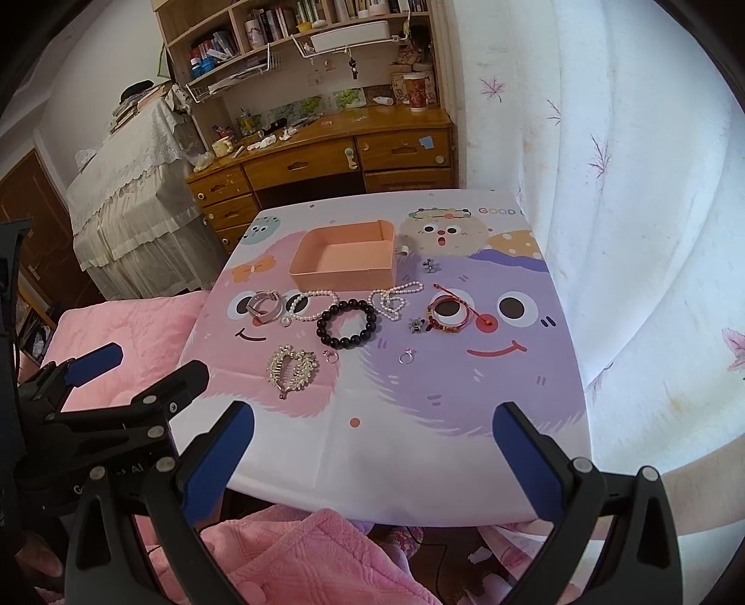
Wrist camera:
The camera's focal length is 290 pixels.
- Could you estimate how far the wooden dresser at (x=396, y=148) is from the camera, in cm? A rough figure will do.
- 89 cm
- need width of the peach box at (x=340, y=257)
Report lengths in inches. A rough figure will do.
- 7 in
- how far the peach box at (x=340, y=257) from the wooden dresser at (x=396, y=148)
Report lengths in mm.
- 636 mm
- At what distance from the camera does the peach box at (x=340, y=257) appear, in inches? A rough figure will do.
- 21 in
